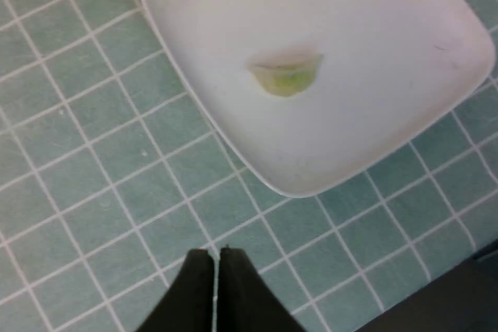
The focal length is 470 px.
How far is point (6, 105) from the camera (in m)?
0.383
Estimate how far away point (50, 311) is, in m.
0.365
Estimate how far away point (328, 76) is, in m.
0.396
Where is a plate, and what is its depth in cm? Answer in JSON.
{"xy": [393, 29], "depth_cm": 40.7}
